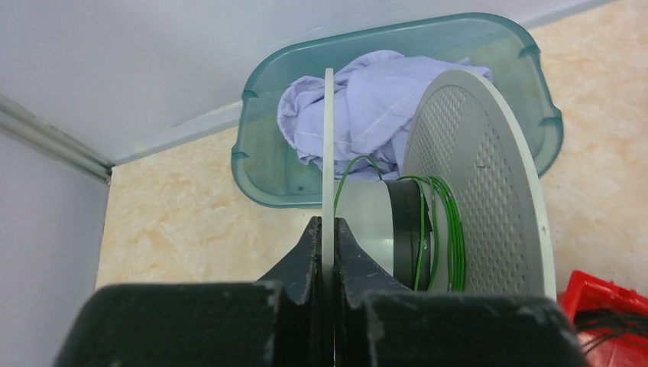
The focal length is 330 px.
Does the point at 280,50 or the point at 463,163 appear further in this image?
the point at 280,50

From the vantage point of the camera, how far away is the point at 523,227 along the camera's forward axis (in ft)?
0.339

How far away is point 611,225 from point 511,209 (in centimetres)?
33.9

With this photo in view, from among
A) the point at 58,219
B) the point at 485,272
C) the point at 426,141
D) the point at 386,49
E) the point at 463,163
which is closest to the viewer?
the point at 485,272

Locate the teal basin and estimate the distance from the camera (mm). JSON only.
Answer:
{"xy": [260, 164], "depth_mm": 438}

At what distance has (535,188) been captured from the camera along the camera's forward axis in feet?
0.326

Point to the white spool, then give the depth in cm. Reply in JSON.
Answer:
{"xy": [473, 175], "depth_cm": 13.9}

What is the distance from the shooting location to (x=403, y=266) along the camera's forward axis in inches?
5.84

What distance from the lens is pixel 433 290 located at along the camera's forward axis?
0.484ft

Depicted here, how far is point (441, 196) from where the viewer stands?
6.26 inches

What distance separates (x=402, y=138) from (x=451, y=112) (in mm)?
218

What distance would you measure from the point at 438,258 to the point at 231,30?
16.75 inches

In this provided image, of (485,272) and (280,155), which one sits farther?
(280,155)

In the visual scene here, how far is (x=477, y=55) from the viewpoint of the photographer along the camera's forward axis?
0.437 meters

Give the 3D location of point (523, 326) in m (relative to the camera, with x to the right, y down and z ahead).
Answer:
(0.019, 0.014, 0.031)

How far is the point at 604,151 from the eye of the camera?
0.382m

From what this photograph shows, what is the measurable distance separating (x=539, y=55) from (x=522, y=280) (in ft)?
1.187

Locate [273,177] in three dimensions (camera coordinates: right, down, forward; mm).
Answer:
(-79, -9, 469)

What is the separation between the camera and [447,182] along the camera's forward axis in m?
0.164
